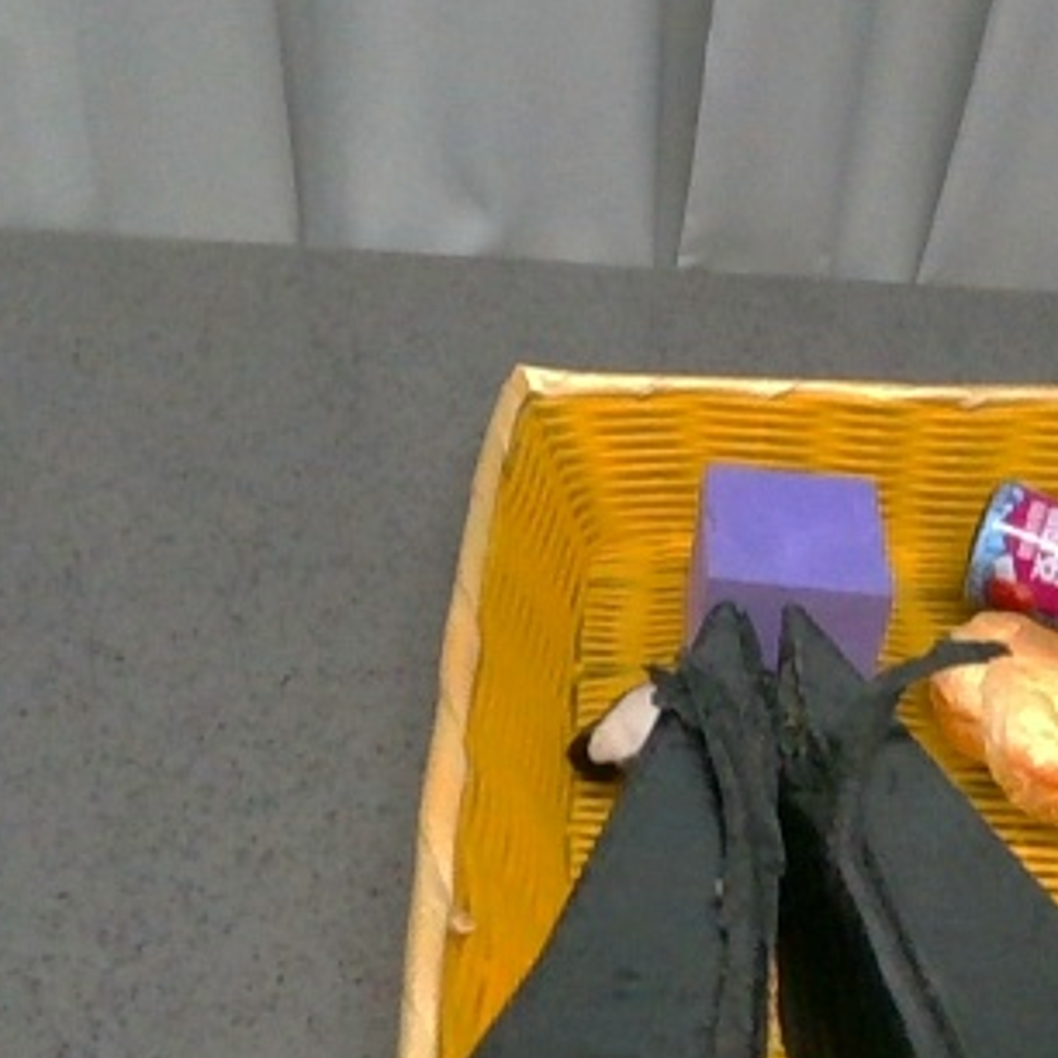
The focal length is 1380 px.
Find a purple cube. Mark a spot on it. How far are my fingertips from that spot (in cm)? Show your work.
Where the fingertips would meet: at (749, 652), depth ≈ 10.2 cm
Purple cube: at (793, 554), depth ≈ 43.0 cm
Forward = object depth - fingertip depth = 43.0 - 10.2 = 32.8 cm
Right of the fingertips ≈ 4.7 cm
Down from the fingertips ≈ 2.9 cm
Distance = √(forward² + right² + down²) = √(32.8² + 4.7² + 2.9²) = 33.3 cm
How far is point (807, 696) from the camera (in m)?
0.087
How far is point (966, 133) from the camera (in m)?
0.666
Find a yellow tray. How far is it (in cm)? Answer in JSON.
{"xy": [478, 696], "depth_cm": 38.6}
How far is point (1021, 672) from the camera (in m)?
0.413
